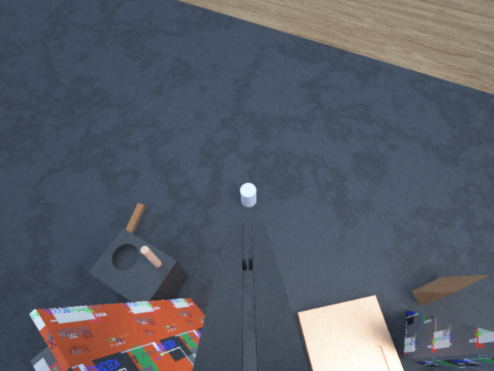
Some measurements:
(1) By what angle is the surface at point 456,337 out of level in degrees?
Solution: 90 deg.
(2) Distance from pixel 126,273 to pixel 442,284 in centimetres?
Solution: 32.6 cm.
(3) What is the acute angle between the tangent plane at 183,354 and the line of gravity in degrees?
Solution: 17 deg.
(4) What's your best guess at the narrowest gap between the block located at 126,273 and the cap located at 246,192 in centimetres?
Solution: 11.2 cm.
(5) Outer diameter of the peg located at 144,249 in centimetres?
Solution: 0.7 cm.
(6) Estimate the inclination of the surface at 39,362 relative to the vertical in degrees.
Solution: 90 deg.
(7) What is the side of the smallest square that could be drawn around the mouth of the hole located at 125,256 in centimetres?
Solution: 2.7 cm.
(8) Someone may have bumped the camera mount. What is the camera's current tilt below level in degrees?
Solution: 61 deg.
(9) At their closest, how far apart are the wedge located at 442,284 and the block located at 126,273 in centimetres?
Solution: 25.6 cm.
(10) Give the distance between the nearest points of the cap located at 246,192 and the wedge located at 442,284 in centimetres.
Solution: 20.9 cm.
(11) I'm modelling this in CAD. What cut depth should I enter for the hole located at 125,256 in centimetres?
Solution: 1.0 cm.
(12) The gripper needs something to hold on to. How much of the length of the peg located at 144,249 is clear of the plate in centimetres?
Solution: 4.5 cm.
